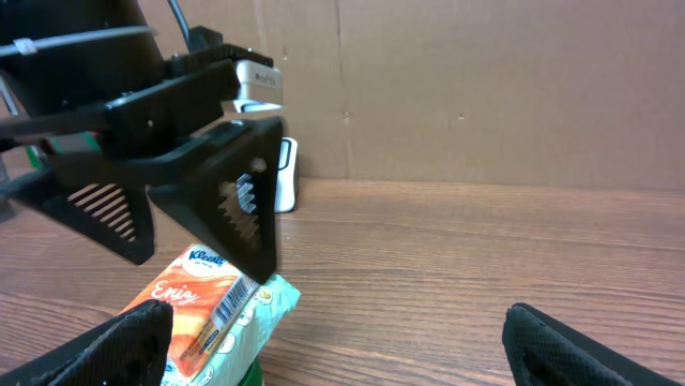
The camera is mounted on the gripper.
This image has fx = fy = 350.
Determine whether the gripper fingers lie to the left or right of the barcode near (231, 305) in image coordinates. -> right
What lateral direction in this image must the orange tissue pack travel to become aligned with the gripper? -> right
fingertips past the barcode after moving the gripper 20 cm forward? -> Yes.
Is a 4 cm forward movement of the gripper going to overshoot the orange tissue pack with the fingertips? -> No.
